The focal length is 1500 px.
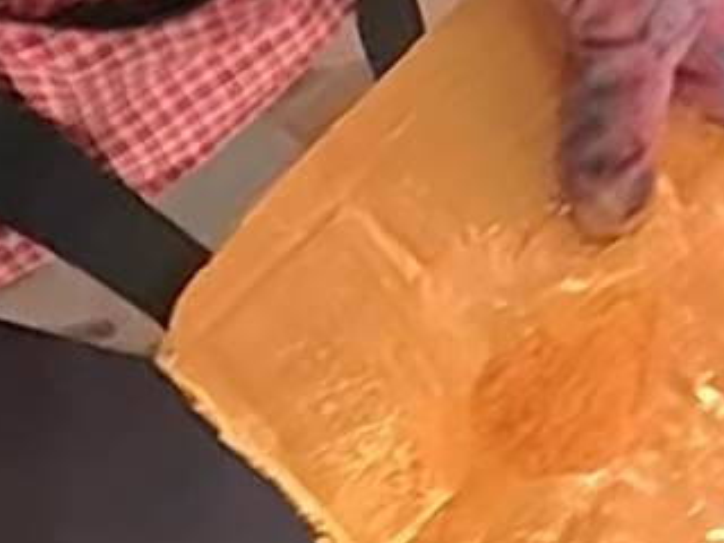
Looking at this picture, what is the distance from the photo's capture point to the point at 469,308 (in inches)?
14.34

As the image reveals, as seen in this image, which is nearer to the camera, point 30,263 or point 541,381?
point 541,381

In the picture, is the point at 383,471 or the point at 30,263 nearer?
the point at 383,471

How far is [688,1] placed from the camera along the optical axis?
1.151 feet

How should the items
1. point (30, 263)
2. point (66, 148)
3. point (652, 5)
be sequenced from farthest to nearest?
point (30, 263)
point (66, 148)
point (652, 5)

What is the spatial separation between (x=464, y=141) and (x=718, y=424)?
0.094m

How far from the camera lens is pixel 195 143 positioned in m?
0.493

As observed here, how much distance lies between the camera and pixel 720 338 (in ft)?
1.169

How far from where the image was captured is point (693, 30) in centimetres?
35.4

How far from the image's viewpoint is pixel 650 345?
360 millimetres

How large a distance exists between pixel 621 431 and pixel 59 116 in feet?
0.620

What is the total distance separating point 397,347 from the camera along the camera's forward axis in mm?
362

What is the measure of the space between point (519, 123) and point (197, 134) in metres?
0.144

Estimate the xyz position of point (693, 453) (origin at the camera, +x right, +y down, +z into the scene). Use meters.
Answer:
(0.079, 0.043, 0.352)

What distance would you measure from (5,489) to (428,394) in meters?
0.266

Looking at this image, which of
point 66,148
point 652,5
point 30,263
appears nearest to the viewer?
point 652,5

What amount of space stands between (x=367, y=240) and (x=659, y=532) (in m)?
0.100

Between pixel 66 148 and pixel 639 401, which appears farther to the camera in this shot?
pixel 66 148

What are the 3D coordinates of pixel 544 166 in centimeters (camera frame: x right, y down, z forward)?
(4.6, -2.6, 37.5)

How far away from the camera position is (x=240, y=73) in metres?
0.483

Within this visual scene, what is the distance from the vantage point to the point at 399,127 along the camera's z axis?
0.373m

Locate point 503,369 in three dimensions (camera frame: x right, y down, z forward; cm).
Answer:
(3.4, 2.4, 36.2)

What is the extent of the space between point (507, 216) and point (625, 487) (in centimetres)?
7.3
